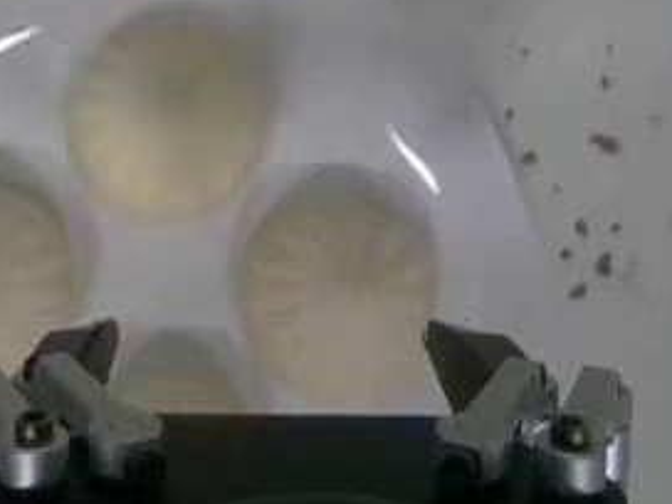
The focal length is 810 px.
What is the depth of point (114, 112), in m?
0.332
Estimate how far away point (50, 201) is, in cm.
32.4
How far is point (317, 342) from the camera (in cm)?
33.7
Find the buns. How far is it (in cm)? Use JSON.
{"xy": [166, 109], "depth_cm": 33.6}
